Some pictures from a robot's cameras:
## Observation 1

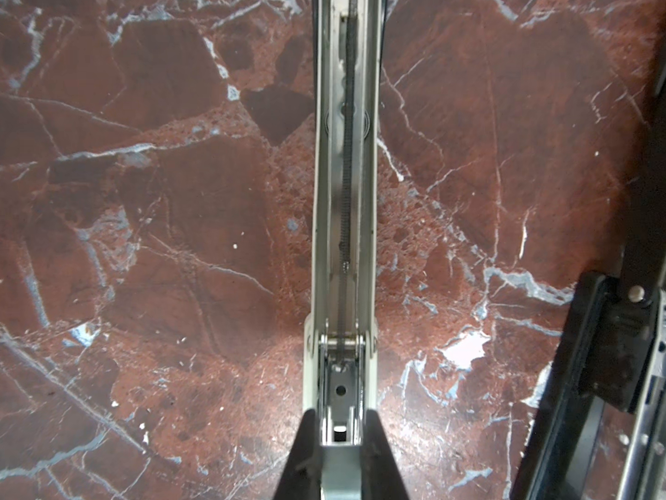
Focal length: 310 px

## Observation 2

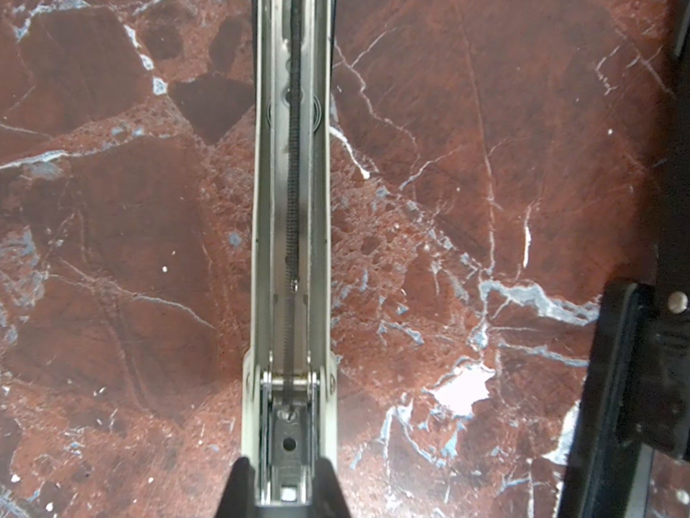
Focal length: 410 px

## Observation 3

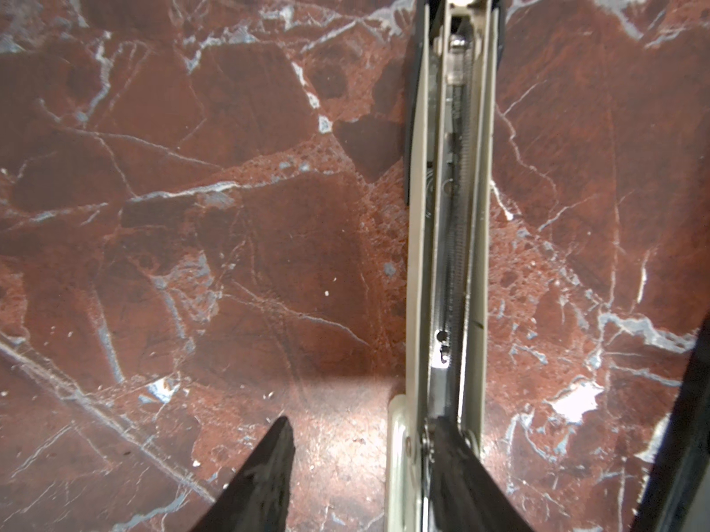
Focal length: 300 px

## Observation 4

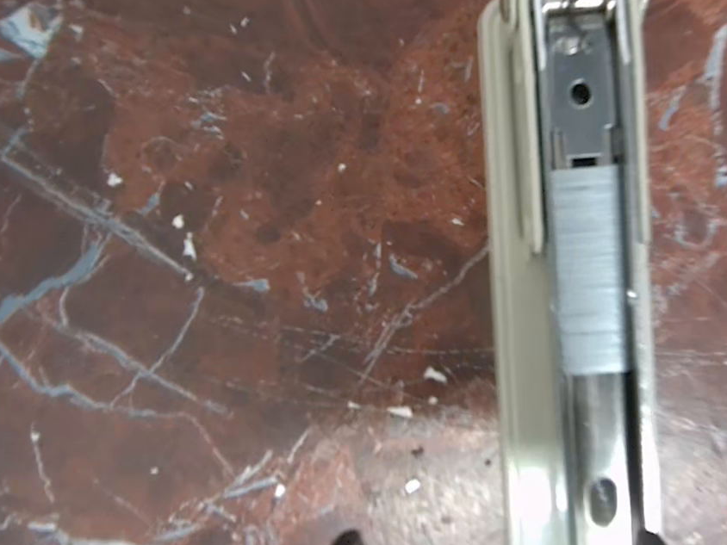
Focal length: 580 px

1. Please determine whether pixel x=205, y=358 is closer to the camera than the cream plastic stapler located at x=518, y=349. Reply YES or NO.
NO.
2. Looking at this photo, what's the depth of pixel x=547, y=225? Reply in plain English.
In camera coordinates, pixel x=547, y=225 has a depth of 10.3 centimeters.
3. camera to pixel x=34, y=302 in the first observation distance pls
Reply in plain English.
Seen from the camera, pixel x=34, y=302 in the first observation lies at a depth of 14.4 centimeters.
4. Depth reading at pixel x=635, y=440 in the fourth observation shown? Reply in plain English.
Pixel x=635, y=440 in the fourth observation shown has a depth from the camera of 10.1 centimeters.
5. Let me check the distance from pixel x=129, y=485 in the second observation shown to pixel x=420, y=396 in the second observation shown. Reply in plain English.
The distance separating pixel x=129, y=485 in the second observation shown and pixel x=420, y=396 in the second observation shown is roughly 10.8 centimeters.
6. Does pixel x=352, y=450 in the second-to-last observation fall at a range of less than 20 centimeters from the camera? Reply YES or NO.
YES.
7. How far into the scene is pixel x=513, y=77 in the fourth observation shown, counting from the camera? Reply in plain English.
From the lens, pixel x=513, y=77 in the fourth observation shown is about 11.3 centimeters away.
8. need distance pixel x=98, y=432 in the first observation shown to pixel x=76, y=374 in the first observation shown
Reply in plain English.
The straight-line distance between pixel x=98, y=432 in the first observation shown and pixel x=76, y=374 in the first observation shown is 2.7 centimeters.
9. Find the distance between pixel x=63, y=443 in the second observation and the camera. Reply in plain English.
The depth at pixel x=63, y=443 in the second observation is 13.5 centimeters.
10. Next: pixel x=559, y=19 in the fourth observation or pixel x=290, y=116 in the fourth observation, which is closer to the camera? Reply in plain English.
Between pixel x=559, y=19 in the fourth observation and pixel x=290, y=116 in the fourth observation, the one more in the foreground is pixel x=559, y=19 in the fourth observation.
